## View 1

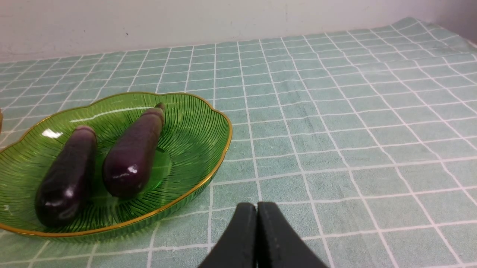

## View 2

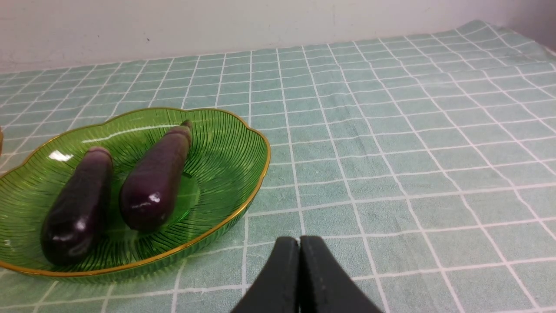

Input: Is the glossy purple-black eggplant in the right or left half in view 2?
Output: left
